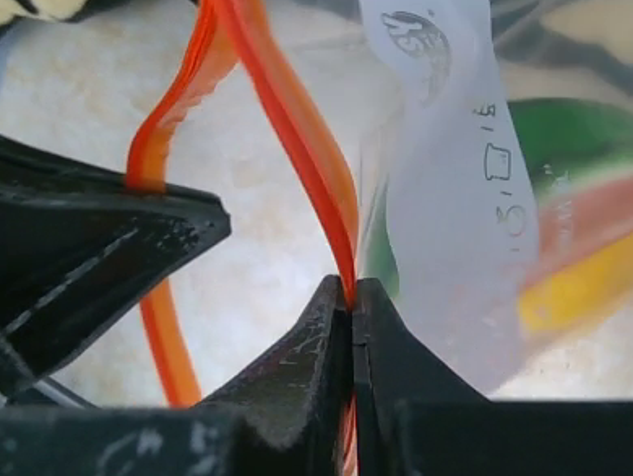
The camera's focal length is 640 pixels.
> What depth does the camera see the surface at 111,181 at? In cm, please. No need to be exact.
Estimated at 20 centimeters.
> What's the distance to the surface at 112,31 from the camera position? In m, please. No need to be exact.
Close to 0.59 meters.
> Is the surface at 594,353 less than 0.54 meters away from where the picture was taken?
yes
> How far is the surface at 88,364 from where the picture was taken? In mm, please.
The surface at 88,364 sits about 598 millimeters away.
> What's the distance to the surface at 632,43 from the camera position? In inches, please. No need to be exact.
Somewhere near 12 inches.
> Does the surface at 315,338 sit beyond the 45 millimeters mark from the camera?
yes
